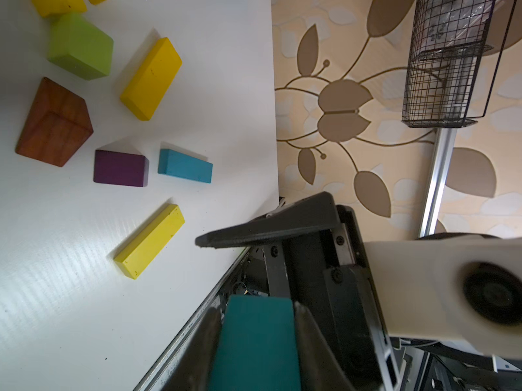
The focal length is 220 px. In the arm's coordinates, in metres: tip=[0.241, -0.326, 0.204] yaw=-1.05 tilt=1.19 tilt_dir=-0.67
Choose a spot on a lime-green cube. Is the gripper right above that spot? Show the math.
Lime-green cube: at (80, 45)
Spot straight below the gripper: (34, 254)
Gap right in the picture ≈ 0.025 m
Gap up in the picture ≈ 0.146 m
Picture right, in the arm's axes = (cos(yaw), sin(yaw)) = (cos(-1.05), sin(-1.05)) = (0.498, -0.867)
Picture up, in the arm's axes = (-sin(yaw), cos(yaw)) = (0.867, 0.498)
Move = gap right × picture right + gap up × picture up = 0.025 × (0.498, -0.867) + 0.146 × (0.867, 0.498) = (0.139, 0.051) m
Goal = tip + move = (0.241, -0.326) + (0.139, 0.051) = (0.380, -0.275) m
Distance to move = √(0.139² + 0.051²) = 0.148 m
Lined up (within 0.02 m)? 0.148 ≥ 0.02, so no
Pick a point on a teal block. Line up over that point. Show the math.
Teal block: at (178, 165)
Spot straight below the gripper: (34, 254)
Gap right in the picture ≈ 0.135 m
Gap up in the picture ≈ 0.064 m
Picture right, in the arm's axes = (cos(yaw), sin(yaw)) = (cos(-1.05), sin(-1.05)) = (0.498, -0.867)
Picture up, in the arm's axes = (-sin(yaw), cos(yaw)) = (0.867, 0.498)
Move = gap right × picture right + gap up × picture up = 0.135 × (0.498, -0.867) + 0.064 × (0.867, 0.498) = (0.123, -0.085) m
Goal = tip + move = (0.241, -0.326) + (0.123, -0.085) = (0.364, -0.411) m
Distance to move = √(0.123² + (-0.085)²) = 0.150 m
Lined up to begin with (within 0.02 m)? 0.150 ≥ 0.02, so no
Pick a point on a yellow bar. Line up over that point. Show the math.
Yellow bar: at (135, 257)
Spot straight below the gripper: (34, 254)
Gap right in the picture ≈ 0.073 m
Gap up in the picture ≈ -0.027 m
Picture right, in the arm's axes = (cos(yaw), sin(yaw)) = (cos(-1.05), sin(-1.05)) = (0.498, -0.867)
Picture up, in the arm's axes = (-sin(yaw), cos(yaw)) = (0.867, 0.498)
Move = gap right × picture right + gap up × picture up = 0.073 × (0.498, -0.867) + (-0.027) × (0.867, 0.498) = (0.013, -0.077) m
Goal = tip + move = (0.241, -0.326) + (0.013, -0.077) = (0.254, -0.403) m
Distance to move = √(0.013² + (-0.077)²) = 0.078 m
Lined up to begin with (within 0.02 m)? 0.078 ≥ 0.02, so no
